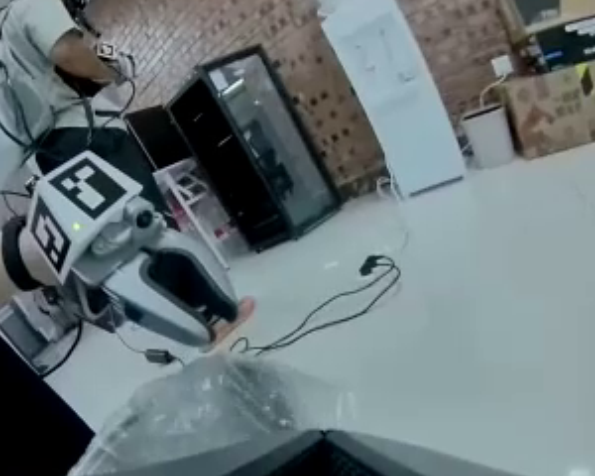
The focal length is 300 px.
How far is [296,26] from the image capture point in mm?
1565

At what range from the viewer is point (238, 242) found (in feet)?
7.11

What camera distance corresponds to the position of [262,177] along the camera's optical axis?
1.66 m

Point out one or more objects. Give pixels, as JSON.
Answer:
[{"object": "bag", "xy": [197, 407]}]

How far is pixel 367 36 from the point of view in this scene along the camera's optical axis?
43.05 inches

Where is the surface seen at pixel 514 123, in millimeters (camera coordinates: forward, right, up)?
(1032, 870, 500)

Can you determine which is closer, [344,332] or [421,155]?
[344,332]

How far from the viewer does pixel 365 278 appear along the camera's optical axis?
0.87 metres

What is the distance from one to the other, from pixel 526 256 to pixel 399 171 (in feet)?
2.66

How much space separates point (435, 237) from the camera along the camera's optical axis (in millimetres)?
888

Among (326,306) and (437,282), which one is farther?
(326,306)

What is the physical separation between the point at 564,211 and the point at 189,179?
2059 millimetres

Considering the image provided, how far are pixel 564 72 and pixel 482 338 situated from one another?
1119 mm

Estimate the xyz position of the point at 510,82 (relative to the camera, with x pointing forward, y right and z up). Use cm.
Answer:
(102.2, 85.8, 68.2)

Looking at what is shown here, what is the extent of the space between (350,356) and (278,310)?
1.446ft

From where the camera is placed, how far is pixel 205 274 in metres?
0.29

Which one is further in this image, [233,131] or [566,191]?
[233,131]

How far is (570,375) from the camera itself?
294 mm
